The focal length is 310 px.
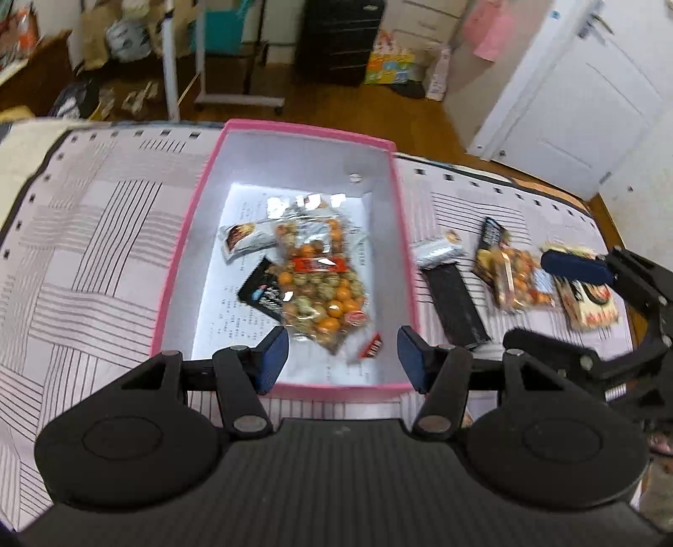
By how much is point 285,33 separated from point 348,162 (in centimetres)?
141.2

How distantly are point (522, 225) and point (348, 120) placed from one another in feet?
3.365

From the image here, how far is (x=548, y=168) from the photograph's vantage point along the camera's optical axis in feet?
4.558

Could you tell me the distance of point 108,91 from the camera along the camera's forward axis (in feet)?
3.305

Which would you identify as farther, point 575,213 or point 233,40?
point 233,40

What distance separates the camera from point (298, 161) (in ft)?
1.291

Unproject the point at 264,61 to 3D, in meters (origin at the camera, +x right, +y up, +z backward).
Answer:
(-0.409, 1.084, -1.426)

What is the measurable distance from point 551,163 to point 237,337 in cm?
173.7

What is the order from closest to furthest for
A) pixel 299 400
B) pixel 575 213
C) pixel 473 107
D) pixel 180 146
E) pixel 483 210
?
pixel 299 400, pixel 180 146, pixel 483 210, pixel 575 213, pixel 473 107

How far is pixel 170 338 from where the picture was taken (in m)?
0.229

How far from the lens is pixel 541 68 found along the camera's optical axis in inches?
36.50

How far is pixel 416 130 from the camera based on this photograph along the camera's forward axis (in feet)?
4.560

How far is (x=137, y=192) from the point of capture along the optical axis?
0.371 meters

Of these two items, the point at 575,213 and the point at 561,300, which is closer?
the point at 561,300

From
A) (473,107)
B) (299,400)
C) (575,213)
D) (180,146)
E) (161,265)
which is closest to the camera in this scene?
(299,400)

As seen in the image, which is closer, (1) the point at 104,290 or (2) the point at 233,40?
(1) the point at 104,290

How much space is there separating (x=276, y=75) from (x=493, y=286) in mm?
1490

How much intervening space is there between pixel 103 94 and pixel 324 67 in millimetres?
1093

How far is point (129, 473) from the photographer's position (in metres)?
0.039

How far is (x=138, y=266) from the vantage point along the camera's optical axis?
1.049ft

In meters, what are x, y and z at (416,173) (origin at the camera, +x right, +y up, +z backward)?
(0.131, 0.152, -0.519)

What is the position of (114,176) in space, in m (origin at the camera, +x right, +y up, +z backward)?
(-0.345, 0.130, -0.378)

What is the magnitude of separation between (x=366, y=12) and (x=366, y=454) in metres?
1.545
